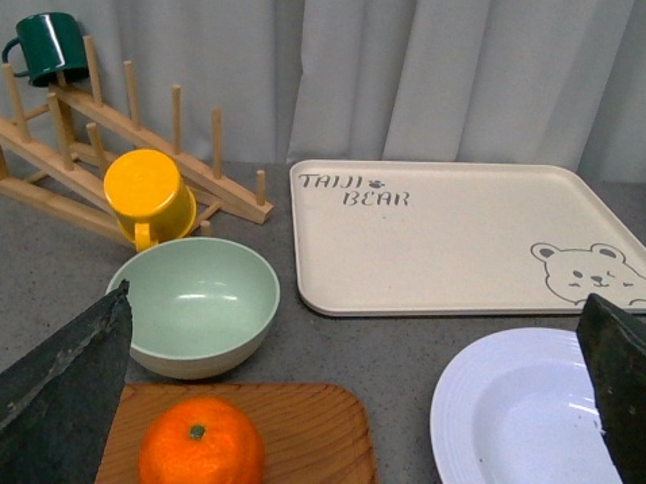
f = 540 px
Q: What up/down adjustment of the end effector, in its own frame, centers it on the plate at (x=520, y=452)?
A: down: 27.7cm
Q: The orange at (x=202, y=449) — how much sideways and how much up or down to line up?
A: left: 6.5cm, down: 19.4cm
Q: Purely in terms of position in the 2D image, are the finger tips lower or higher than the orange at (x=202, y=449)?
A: higher
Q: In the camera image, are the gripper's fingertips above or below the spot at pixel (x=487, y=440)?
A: above
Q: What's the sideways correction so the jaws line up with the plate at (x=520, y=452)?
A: right: 14.8cm
